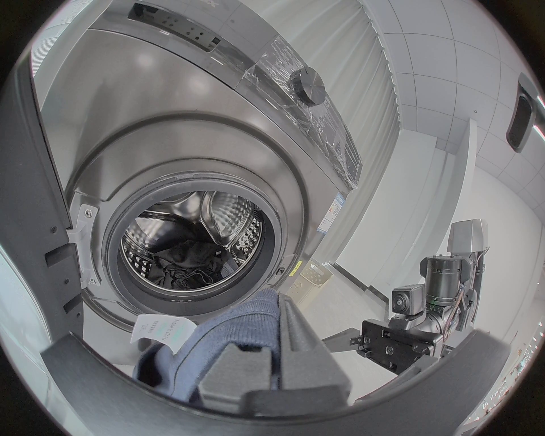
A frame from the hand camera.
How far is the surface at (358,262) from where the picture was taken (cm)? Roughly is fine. Depth: 216 cm.
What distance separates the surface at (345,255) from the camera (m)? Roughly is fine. 2.32 m, roughly.
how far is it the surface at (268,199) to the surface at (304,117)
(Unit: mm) Straight line: 138 mm.
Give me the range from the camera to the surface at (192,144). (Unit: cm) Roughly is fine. The depth is 14 cm.
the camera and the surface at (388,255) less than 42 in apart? No
